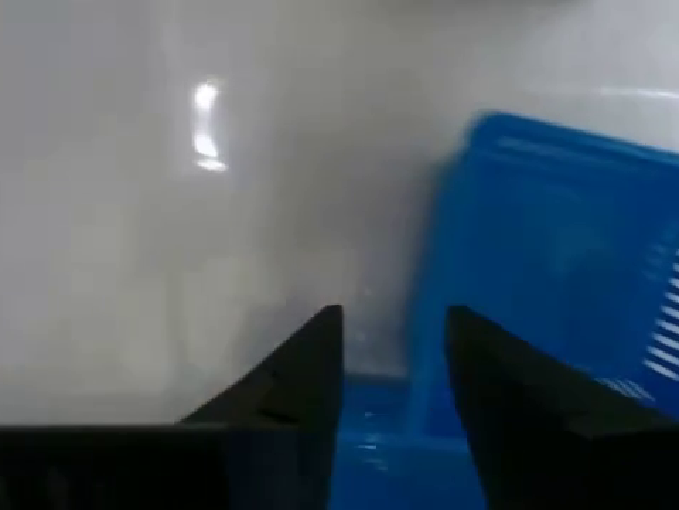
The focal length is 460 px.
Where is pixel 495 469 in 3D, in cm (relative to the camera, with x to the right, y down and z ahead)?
(2.7, 3.7, 7.8)

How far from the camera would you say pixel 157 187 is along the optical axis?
185 mm

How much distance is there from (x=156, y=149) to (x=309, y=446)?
15.1 cm

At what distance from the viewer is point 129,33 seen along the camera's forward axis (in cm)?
17.2

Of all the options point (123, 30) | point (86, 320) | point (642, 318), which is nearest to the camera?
point (123, 30)

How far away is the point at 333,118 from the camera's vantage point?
18.7cm

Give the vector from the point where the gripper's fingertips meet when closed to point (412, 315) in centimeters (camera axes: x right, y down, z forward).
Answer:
(1.7, 0.9, 10.2)

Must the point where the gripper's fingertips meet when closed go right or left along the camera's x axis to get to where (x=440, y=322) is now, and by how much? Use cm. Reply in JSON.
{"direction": "right", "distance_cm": 3.0}

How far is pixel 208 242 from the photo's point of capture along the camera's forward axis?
0.631 feet

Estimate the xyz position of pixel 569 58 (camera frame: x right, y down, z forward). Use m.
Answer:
(0.100, -0.085, 0.194)

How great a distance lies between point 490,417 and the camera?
0.260 feet

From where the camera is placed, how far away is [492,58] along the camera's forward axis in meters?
0.190

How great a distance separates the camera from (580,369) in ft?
0.726

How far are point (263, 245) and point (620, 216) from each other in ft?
0.530

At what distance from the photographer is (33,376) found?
0.640 ft

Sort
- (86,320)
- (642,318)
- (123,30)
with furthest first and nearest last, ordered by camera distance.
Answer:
(642,318)
(86,320)
(123,30)

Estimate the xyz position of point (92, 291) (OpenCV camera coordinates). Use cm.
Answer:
(-9.9, 1.5, 19.1)

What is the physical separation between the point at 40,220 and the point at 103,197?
2.5 centimetres

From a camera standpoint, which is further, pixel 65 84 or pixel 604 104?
pixel 604 104

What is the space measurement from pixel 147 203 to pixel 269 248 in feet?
0.165

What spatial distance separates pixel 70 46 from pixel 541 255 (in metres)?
0.208

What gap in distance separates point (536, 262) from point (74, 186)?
197 millimetres

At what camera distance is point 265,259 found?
196 millimetres

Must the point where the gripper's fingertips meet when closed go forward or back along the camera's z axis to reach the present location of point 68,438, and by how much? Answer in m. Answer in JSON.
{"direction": "back", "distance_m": 0.073}

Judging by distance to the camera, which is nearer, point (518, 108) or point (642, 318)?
point (518, 108)

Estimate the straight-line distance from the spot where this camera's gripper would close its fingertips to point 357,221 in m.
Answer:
0.095
